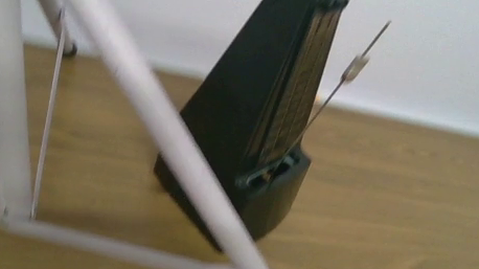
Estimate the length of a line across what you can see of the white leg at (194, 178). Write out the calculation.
Real size ≈ 1.3 cm
Edges: (183, 185), (210, 169)
Size in pixels = √((210 - 183)² + (185 - 169)²) = 31 px
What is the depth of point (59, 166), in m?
0.343
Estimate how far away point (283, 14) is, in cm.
23.3
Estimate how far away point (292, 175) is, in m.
0.320
